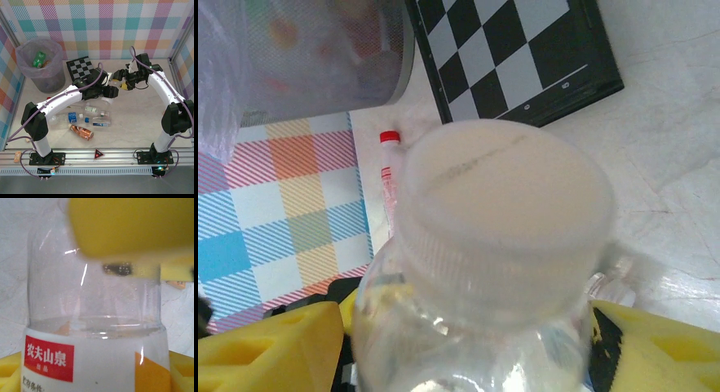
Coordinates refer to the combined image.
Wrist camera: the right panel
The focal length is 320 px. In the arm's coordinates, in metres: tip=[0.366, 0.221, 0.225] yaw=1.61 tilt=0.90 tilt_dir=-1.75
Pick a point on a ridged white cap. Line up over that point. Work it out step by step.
Ridged white cap: pixel (504, 212)
Where the gripper would land: (460, 318)
Gap right in the picture ≈ 0.013 m
Gap up in the picture ≈ 0.036 m
Picture right, in the arm's axes = (cos(yaw), sin(yaw)) = (cos(1.61), sin(1.61)) = (-0.039, 0.999)
Picture up, in the arm's axes = (-sin(yaw), cos(yaw)) = (-0.999, -0.039)
Move = gap right × picture right + gap up × picture up = 0.013 × (-0.039, 0.999) + 0.036 × (-0.999, -0.039) = (-0.036, 0.012) m
Goal = tip + move = (0.366, 0.221) + (-0.036, 0.012) = (0.330, 0.233) m
Length of the move = √((-0.036)² + 0.012²) = 0.038 m
Already lined up (within 0.02 m)? 0.038 ≥ 0.02, so no
